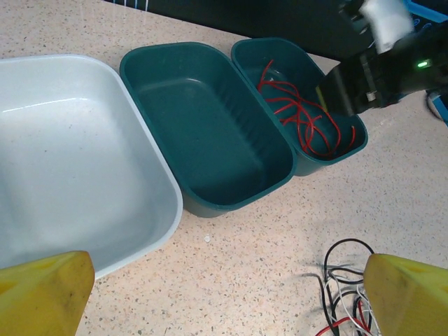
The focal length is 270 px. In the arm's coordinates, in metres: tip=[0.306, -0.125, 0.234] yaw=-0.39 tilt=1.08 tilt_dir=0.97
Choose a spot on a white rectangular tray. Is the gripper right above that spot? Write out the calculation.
White rectangular tray: at (63, 160)
Going straight down, the gripper lands at: (147, 313)
Error right in the picture ≈ -0.119 m
Error up in the picture ≈ 0.151 m
Picture right, in the arm's axes = (cos(yaw), sin(yaw)) = (cos(-0.39), sin(-0.39)) = (0.925, -0.380)
Picture up, in the arm's axes = (-sin(yaw), cos(yaw)) = (0.380, 0.925)
Move = error right · picture right + error up · picture up = -0.119 · (0.925, -0.380) + 0.151 · (0.380, 0.925) = (-0.053, 0.185) m
Goal = tip + move = (0.306, -0.125) + (-0.053, 0.185) = (0.253, 0.060) m
Distance to move = √((-0.053)² + 0.185²) = 0.192 m
Lined up (within 0.02 m)? 0.192 ≥ 0.02, so no
